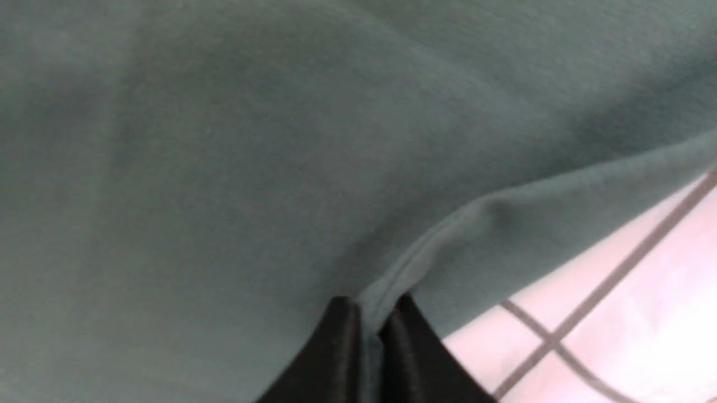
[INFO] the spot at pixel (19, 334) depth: 12.0 cm
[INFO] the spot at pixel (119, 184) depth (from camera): 10.2 cm
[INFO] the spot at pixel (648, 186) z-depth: 9.4 cm
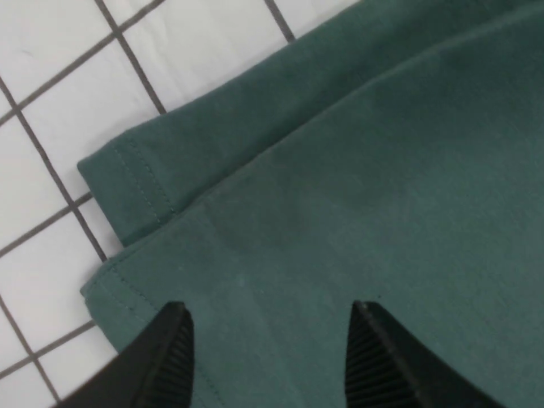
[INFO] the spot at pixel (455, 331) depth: 14.7 cm
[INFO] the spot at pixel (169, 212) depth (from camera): 17.0 cm
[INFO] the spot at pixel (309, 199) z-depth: 15.3 cm
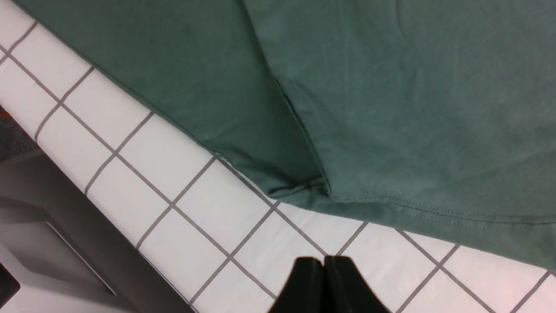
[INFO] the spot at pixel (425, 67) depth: 29.2 cm
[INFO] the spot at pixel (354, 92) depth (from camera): 29.7 cm
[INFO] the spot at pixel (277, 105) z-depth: 30.4 cm
